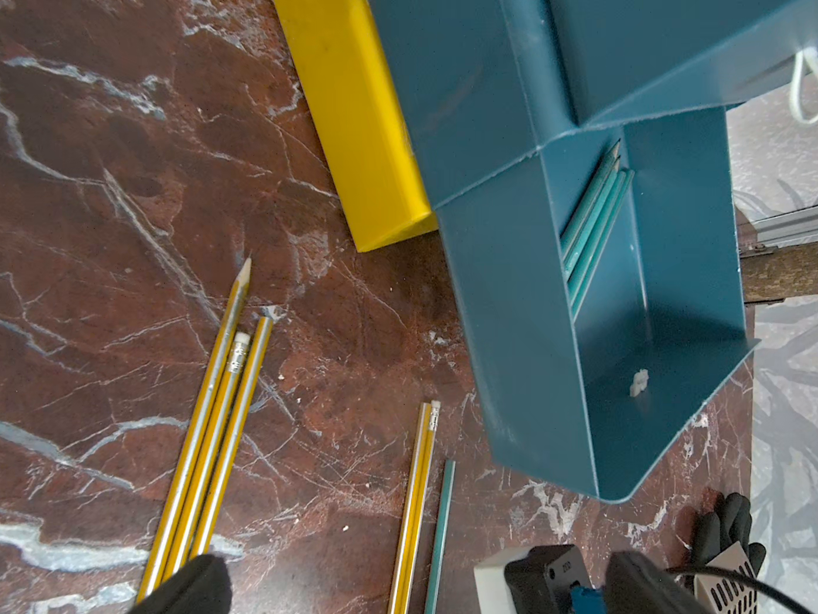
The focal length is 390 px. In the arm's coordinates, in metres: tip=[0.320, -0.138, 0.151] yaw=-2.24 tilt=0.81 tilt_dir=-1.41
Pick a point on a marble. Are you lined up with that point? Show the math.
Marble: pixel (88, 148)
Spot straight below the gripper: (264, 474)
Error right in the picture ≈ -0.080 m
Error up in the picture ≈ 0.142 m
Picture right, in the arm's axes = (cos(yaw), sin(yaw)) = (cos(-2.24), sin(-2.24)) = (-0.620, -0.784)
Picture up, in the arm's axes = (-sin(yaw), cos(yaw)) = (0.784, -0.620)
Move = error right × picture right + error up × picture up = -0.080 × (-0.620, -0.784) + 0.142 × (0.784, -0.620) = (0.161, -0.025) m
Goal = tip + move = (0.320, -0.138) + (0.161, -0.025) = (0.481, -0.163) m
Length of the move = √(0.161² + (-0.025)²) = 0.163 m
Lined up (within 0.02 m)? 0.163 ≥ 0.02, so no
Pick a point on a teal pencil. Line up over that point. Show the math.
Teal pencil: pixel (623, 186)
Spot straight below the gripper: (264, 474)
Error right in the picture ≈ 0.206 m
Error up in the picture ≈ 0.169 m
Picture right, in the arm's axes = (cos(yaw), sin(yaw)) = (cos(-2.24), sin(-2.24)) = (-0.620, -0.784)
Picture up, in the arm's axes = (-sin(yaw), cos(yaw)) = (0.784, -0.620)
Move = error right × picture right + error up × picture up = 0.206 × (-0.620, -0.784) + 0.169 × (0.784, -0.620) = (0.005, -0.266) m
Goal = tip + move = (0.320, -0.138) + (0.005, -0.266) = (0.325, -0.404) m
Length of the move = √(0.005² + (-0.266)²) = 0.266 m
Lined up to begin with (within 0.02 m)? 0.266 ≥ 0.02, so no
